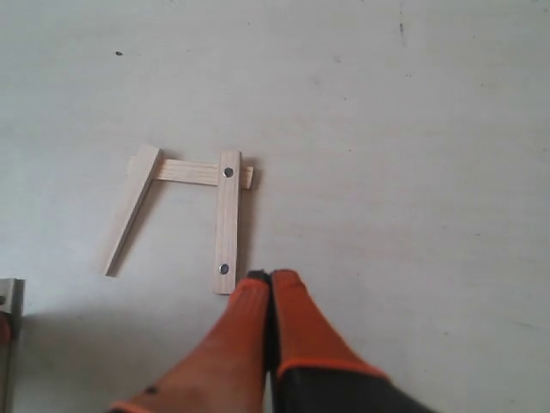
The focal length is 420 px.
**Question:** Give the depth of the spot at (x=404, y=206) relative to the camera. Roughly is fine. Write numbers in words.
**Answer:** Thirty-one centimetres

**Question:** Report the depth value at the spot at (x=102, y=181). Roughly is fine. Write numbers in words.
**Answer:** Thirty-seven centimetres

**Question:** what is distance of the spot at (x=131, y=162) to the camera
Roughly is fine. Write numbers in words.
**Answer:** Thirty-seven centimetres

**Question:** Kindly provide the distance between the spot at (x=358, y=392) and the spot at (x=108, y=292). Roughly is fine. Write numbers in words.
**Answer:** Thirty-two centimetres

**Question:** Which one is less deep in the scene, the spot at (x=358, y=392) or the spot at (x=108, y=292)?
**Answer:** The spot at (x=358, y=392)

**Question:** Estimate the distance from the camera to the spot at (x=303, y=335). Roughly is fine. Write numbers in words.
**Answer:** Eight centimetres

